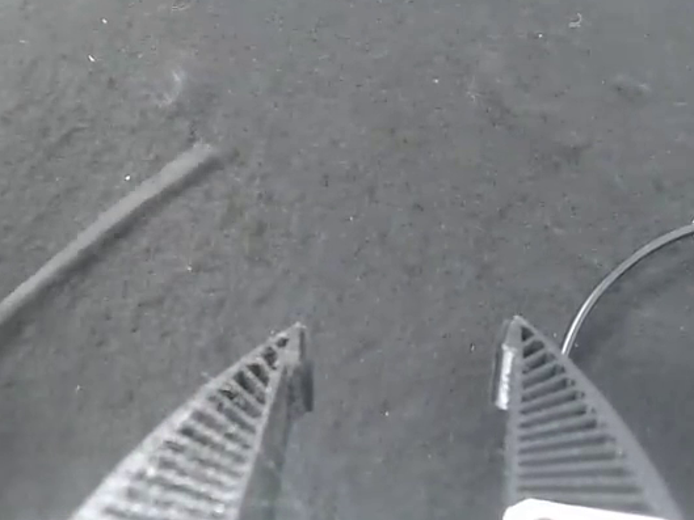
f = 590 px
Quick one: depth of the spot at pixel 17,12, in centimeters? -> 26.3 centimeters
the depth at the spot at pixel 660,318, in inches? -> 7.1 inches
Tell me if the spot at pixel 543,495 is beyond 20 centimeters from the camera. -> No
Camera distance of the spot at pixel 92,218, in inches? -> 8.5 inches
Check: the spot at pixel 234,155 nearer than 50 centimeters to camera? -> Yes
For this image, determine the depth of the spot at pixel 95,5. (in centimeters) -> 26.1 centimeters
